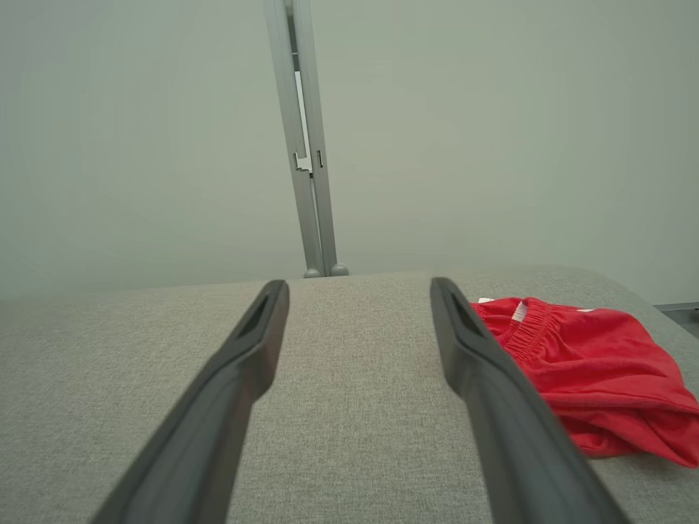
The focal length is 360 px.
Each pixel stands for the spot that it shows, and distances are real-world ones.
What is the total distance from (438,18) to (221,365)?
70.5cm

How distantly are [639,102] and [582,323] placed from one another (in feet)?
1.961

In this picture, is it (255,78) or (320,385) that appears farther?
(255,78)

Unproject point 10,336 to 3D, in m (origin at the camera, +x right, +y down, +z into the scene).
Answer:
(-0.401, 0.089, 0.407)

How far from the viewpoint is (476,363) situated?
79mm

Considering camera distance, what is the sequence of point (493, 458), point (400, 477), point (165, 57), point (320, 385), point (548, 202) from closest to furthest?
1. point (493, 458)
2. point (400, 477)
3. point (320, 385)
4. point (165, 57)
5. point (548, 202)

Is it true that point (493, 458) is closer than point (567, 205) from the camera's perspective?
Yes

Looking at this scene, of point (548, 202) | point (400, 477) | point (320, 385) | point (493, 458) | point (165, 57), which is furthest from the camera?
point (548, 202)

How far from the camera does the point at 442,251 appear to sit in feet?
2.561

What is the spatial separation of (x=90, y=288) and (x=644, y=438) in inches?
37.47

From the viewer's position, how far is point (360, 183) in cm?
71.8

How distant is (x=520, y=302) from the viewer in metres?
0.339

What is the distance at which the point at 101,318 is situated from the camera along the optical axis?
0.430m

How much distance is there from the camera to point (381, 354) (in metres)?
0.332

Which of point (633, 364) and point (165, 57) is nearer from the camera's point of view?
point (633, 364)

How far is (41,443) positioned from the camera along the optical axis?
0.264 meters

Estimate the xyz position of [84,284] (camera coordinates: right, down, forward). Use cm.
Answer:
(-59.4, 5.1, 78.5)

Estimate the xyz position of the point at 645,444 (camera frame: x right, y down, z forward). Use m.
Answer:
(0.183, 0.113, 0.216)

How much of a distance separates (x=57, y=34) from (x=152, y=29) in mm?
166

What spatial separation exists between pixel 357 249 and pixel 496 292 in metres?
0.389

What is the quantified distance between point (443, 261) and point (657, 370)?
21.84 inches

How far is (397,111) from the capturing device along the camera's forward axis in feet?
2.177

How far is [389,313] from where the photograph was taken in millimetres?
393
